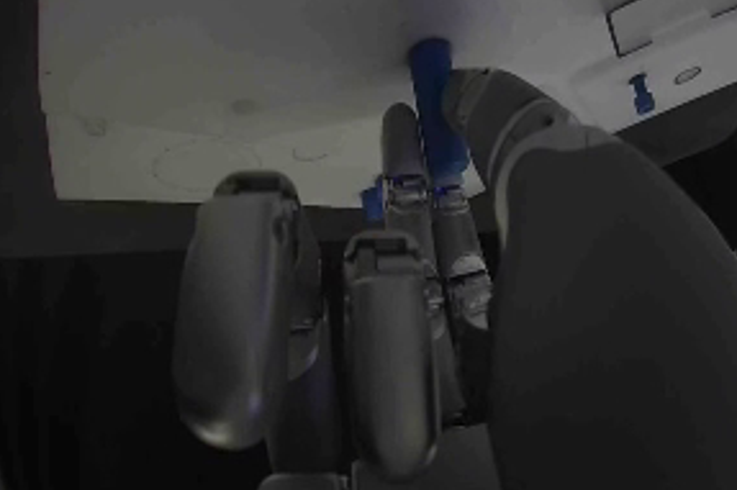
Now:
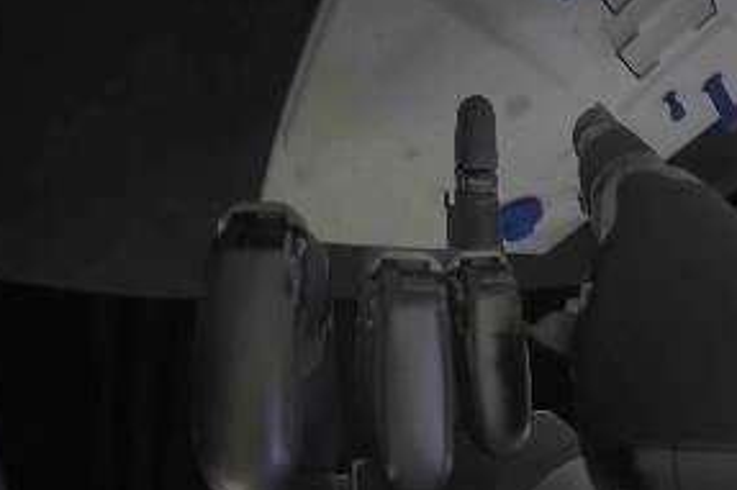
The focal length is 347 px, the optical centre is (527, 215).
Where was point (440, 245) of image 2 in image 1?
[309, 208]
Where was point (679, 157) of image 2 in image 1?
[615, 139]
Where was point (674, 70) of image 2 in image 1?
[654, 51]
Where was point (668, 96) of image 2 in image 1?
[636, 79]
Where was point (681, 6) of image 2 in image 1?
out of view
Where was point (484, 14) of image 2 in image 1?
out of view
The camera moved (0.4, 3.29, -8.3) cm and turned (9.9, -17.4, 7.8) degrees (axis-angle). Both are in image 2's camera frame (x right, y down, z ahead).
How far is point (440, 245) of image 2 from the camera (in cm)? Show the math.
Match in image 1: (309, 208)
Lens distortion: too large to triangulate
Estimated depth: about 35.4 cm
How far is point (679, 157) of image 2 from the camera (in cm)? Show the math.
Match in image 1: (615, 139)
Lens distortion: too large to triangulate
Estimated depth: about 41.0 cm
